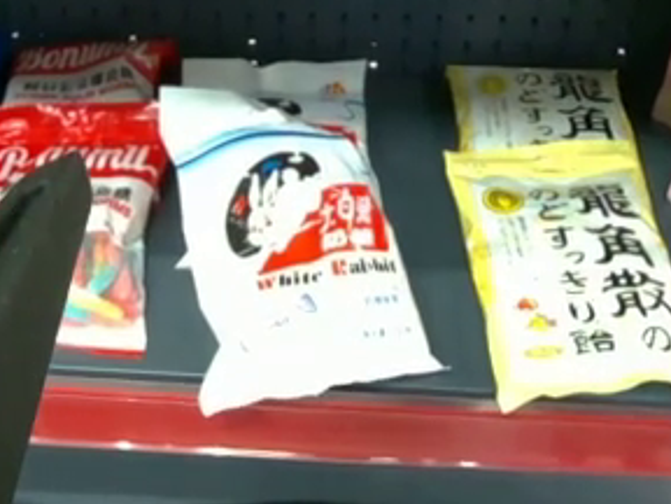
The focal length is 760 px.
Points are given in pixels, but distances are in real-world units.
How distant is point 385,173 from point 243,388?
18.4 centimetres

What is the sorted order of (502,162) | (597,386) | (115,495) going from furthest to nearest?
(115,495), (502,162), (597,386)

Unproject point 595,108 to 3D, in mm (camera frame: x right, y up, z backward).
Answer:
(178, 98, -516)

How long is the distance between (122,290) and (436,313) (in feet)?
0.587

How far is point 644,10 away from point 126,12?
36.5cm

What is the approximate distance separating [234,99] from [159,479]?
0.434m

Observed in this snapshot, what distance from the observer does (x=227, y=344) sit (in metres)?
0.394

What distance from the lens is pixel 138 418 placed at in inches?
16.30

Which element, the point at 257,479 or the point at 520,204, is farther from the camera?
the point at 257,479

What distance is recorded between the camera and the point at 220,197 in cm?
42.5

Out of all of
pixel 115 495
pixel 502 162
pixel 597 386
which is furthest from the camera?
pixel 115 495

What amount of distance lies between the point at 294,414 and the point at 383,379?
0.051 metres

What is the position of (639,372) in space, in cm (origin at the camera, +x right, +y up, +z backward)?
(15.8, -6.2, -39.6)

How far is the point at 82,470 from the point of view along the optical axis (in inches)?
29.28

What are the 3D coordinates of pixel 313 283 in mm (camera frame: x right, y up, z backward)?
(-12, -17, -401)

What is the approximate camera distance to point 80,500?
723 mm

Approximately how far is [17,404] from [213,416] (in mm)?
322

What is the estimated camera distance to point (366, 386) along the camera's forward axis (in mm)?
403

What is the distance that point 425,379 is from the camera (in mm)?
409

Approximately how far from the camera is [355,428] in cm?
41.4

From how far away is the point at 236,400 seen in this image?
0.383 m
